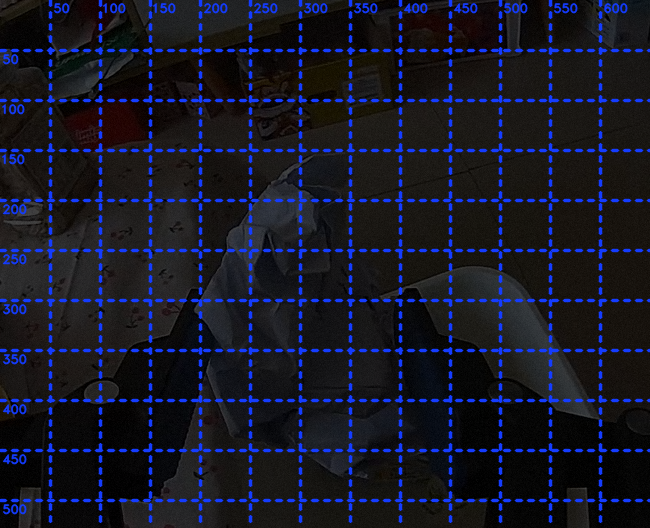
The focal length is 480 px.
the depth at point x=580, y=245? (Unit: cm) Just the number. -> 62.5
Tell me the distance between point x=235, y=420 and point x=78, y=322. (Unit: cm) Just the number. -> 24.4
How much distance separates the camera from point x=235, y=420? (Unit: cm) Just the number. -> 11.4
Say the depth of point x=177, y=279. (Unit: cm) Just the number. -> 32.3
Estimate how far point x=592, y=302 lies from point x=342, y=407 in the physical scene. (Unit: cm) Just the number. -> 58.7
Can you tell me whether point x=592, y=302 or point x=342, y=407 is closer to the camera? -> point x=342, y=407
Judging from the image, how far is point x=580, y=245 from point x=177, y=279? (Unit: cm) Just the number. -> 56.4
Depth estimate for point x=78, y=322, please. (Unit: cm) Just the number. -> 30.5
